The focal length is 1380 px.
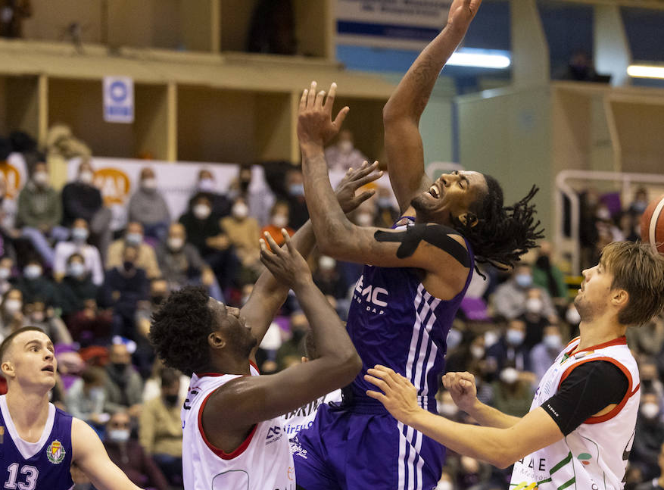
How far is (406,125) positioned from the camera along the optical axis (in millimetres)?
5675

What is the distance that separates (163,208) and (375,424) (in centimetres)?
1166

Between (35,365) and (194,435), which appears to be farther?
(35,365)

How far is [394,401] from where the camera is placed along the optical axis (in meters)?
4.70

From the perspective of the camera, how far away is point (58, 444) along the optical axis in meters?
5.75

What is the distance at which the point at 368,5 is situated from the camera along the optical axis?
70.3ft

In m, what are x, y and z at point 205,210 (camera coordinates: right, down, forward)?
(-1.49, -0.41, 16.32)

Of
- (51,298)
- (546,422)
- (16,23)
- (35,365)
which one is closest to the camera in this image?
(546,422)

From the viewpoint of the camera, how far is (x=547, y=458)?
5002mm

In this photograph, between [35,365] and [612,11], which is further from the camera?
[612,11]

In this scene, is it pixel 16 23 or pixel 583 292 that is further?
pixel 16 23

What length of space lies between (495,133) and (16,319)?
11558 mm

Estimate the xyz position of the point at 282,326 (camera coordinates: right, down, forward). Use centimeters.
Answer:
(-56, 91, 1537)

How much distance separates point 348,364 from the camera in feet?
15.5

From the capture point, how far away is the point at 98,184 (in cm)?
1732

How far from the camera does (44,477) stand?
5.69m

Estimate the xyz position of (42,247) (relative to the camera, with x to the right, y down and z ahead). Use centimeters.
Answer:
(-320, 3, 1527)

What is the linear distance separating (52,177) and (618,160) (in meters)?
9.41

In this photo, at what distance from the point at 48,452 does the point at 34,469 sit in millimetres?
92

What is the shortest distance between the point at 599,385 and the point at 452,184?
1.07m

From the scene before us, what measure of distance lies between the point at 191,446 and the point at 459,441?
951 mm

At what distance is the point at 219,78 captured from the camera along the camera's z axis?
1924 cm

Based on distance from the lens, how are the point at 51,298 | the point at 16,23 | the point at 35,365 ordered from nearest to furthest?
the point at 35,365 → the point at 51,298 → the point at 16,23
